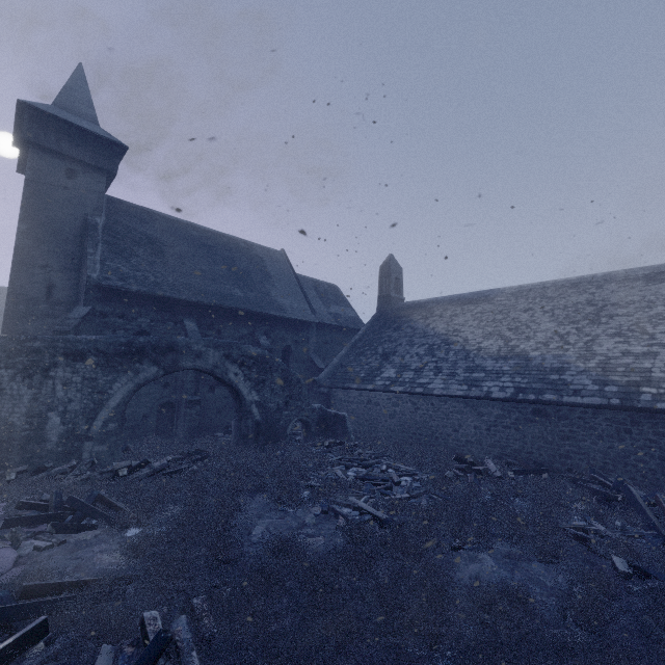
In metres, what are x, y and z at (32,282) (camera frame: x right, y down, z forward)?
(-13.66, -2.30, 15.15)

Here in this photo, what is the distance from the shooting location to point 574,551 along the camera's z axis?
6.77 m

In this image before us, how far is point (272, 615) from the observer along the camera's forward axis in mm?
4535

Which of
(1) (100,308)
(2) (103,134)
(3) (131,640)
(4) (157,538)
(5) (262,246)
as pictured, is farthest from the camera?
(5) (262,246)

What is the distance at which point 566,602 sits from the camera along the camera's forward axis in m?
5.44

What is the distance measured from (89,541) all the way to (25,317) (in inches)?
509

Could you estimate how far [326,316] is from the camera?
25.5 m

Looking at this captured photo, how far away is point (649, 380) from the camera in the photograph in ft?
36.4

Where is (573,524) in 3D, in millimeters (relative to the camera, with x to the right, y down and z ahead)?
(5787, 4613, 8000)

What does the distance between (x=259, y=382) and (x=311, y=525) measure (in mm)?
8020

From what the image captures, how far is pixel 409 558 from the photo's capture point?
5.96 meters

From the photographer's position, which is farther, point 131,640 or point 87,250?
point 87,250

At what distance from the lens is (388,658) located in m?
4.30

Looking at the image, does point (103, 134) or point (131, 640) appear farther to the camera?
point (103, 134)

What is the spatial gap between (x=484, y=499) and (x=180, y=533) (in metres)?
7.78

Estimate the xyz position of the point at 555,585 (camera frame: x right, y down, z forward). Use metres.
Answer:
(3.77, 4.28, 5.62)

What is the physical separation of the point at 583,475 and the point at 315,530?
980 centimetres

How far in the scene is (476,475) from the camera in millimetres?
11320

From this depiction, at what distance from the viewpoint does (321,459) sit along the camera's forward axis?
1262 centimetres

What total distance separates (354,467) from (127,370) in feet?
29.7

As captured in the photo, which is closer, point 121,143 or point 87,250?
point 87,250

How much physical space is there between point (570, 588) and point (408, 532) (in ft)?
9.20

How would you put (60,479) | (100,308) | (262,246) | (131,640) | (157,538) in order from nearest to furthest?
(131,640), (157,538), (60,479), (100,308), (262,246)
